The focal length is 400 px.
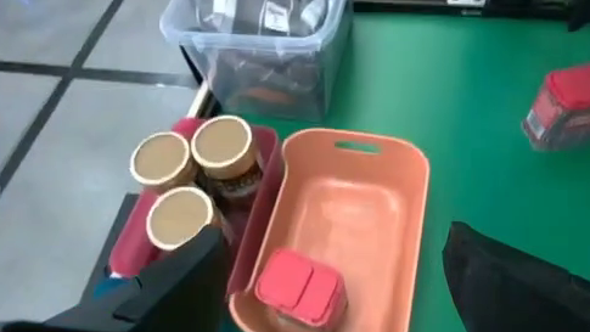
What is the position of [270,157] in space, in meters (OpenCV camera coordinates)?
(-0.026, -0.009, 0.422)

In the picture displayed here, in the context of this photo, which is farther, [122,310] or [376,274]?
[376,274]

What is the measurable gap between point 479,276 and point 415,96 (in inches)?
17.67

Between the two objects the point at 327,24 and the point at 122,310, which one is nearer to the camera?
the point at 122,310

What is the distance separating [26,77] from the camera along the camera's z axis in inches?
80.03

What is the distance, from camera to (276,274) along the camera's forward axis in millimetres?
325

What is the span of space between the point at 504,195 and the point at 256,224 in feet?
0.87

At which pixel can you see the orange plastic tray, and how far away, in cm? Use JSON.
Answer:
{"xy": [386, 246], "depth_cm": 40.5}

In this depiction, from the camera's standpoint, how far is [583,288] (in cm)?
6.6

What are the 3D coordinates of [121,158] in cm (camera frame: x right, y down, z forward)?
(-71.6, -3.0, 162.4)

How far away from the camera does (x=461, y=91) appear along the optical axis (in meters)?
0.50

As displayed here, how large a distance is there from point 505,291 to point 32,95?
2.33 metres

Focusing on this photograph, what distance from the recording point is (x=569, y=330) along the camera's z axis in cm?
6.1

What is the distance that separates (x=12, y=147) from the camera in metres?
1.77

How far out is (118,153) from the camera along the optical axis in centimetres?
164.3

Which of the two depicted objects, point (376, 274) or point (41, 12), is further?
point (41, 12)

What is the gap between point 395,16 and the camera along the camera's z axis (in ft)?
1.94

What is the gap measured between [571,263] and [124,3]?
2442 millimetres
